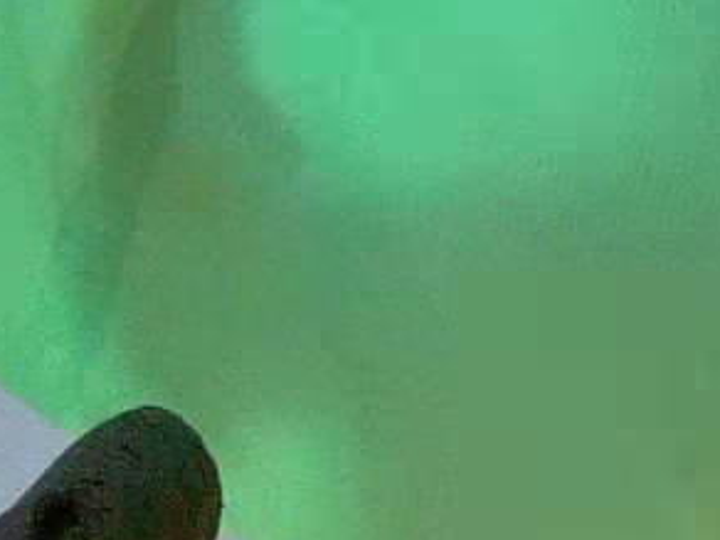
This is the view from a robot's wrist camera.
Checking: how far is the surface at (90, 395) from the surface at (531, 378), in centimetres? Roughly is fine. 23 cm
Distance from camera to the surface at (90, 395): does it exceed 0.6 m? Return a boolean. false
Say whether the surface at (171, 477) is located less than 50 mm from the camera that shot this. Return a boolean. false
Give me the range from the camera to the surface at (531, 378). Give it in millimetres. 284 mm
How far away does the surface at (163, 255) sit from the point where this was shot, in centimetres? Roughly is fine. 37 cm
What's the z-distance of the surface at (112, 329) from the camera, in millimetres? 410 mm
